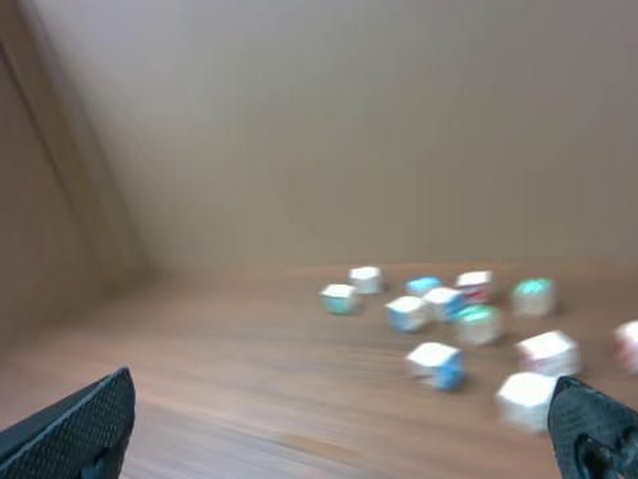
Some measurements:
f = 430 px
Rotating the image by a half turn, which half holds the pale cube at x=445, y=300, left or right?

left

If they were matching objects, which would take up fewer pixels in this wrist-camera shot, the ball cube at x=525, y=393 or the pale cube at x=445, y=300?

the pale cube

